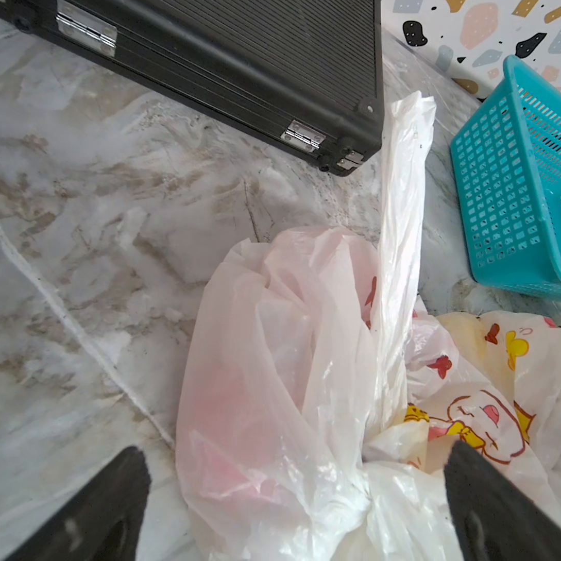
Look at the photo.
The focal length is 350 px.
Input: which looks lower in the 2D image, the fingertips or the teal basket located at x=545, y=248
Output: The fingertips.
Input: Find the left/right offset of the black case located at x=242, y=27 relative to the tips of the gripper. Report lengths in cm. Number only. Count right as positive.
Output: -3.8
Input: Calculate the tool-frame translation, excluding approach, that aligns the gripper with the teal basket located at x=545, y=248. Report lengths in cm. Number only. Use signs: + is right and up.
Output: 23.1, -4.5
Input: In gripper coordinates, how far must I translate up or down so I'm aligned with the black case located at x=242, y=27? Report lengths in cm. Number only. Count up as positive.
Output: 11.7
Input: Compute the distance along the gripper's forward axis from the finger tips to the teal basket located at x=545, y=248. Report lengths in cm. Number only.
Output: 23.2
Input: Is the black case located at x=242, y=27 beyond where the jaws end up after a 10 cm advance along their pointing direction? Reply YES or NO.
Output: YES.
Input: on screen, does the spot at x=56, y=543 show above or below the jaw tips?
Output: Below.
